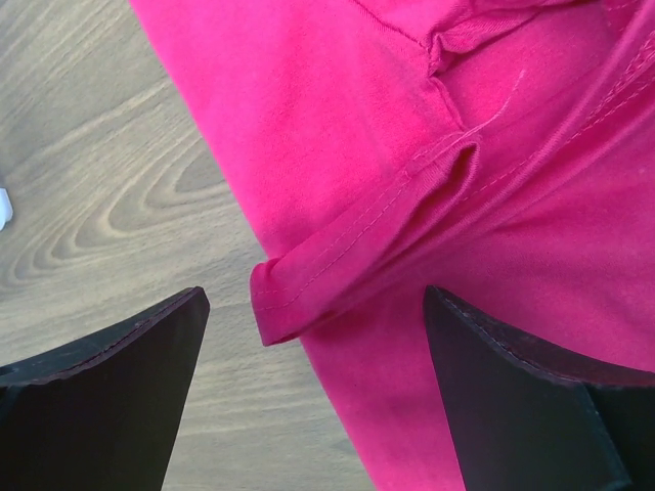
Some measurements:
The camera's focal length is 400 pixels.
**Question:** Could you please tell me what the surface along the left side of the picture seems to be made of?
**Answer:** Wood or wood-look laminate

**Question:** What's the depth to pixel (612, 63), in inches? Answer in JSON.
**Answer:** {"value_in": 4.1}

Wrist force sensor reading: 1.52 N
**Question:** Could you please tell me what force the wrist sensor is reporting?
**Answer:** The wrist force sensor is reporting 1.52 N.

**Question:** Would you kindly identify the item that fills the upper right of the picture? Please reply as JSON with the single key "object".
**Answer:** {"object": "bright pink fabric with stitched seams"}

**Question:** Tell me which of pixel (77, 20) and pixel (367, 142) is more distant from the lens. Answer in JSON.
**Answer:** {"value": "pixel (77, 20)"}

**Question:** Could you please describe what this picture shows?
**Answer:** A rumpled piece of bright pink fabric with stitched edges lies on a grey-brown wood-grain surface, with two dark gripper fingers reaching in from the bottom.

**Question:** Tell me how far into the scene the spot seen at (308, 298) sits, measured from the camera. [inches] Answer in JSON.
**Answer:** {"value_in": 5.7}

